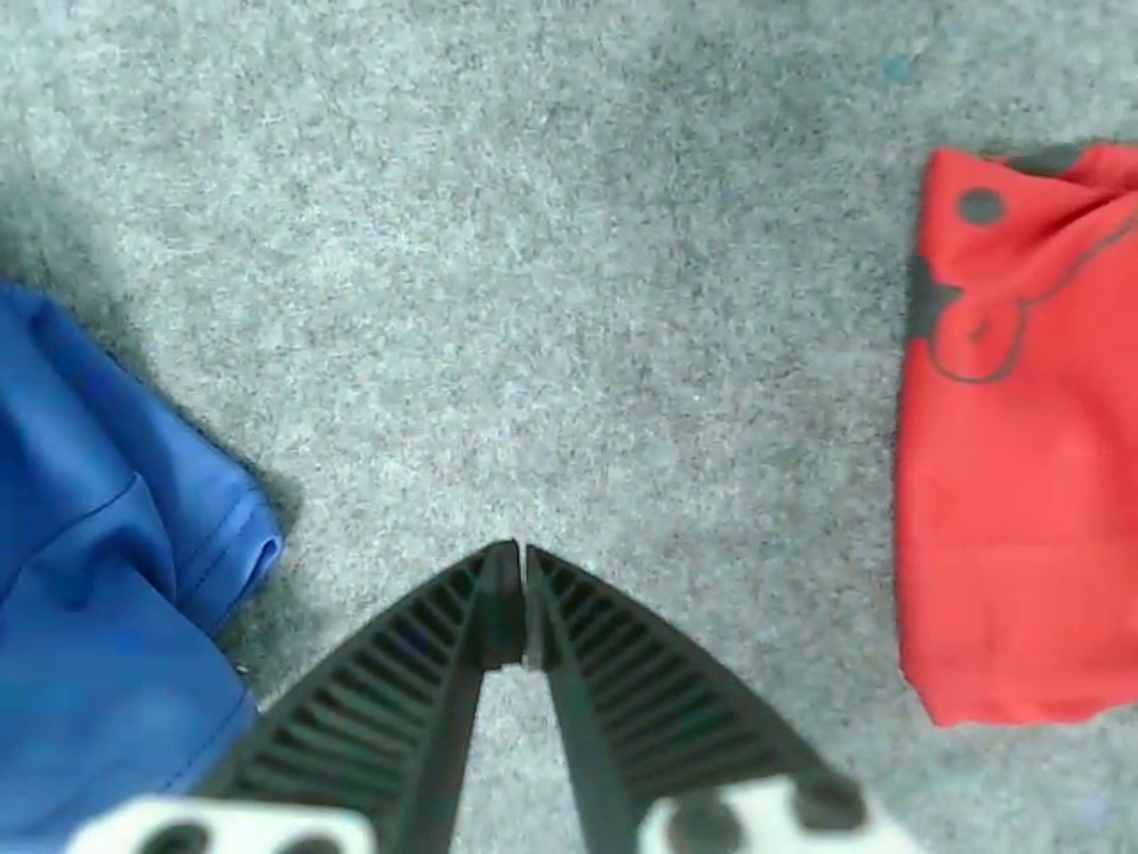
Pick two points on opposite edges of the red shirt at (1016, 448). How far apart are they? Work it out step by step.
Actual size ≈ 15.5 cm
Edges: (1016, 157), (1016, 725)
Size in pixels = 725 − 157 = 568 px
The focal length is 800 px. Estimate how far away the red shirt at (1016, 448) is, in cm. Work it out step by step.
Distance from the camera = focal length × actual size / size in pixels = 800 × 15.5 / 568 = 21.8 cm
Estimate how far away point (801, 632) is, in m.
0.242
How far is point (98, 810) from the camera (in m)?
0.177
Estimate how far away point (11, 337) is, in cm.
18.8
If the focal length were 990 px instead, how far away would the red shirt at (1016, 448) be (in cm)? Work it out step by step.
Distance from the camera = focal length × actual size / size in pixels = 990 × 15.5 / 568 = 27.0 cm
